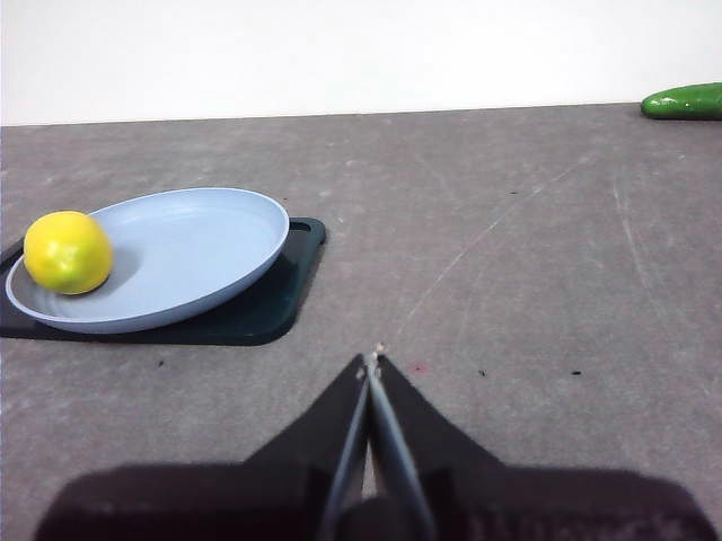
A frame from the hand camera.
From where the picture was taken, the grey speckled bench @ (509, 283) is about 36.9 centimeters away.
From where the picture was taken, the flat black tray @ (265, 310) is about 35.2 centimeters away.
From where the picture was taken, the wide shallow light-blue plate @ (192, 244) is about 42.3 centimeters away.
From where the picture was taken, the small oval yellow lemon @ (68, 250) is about 34.5 centimeters away.
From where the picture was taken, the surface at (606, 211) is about 45.2 centimeters away.
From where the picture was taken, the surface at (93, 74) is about 74.8 centimeters away.
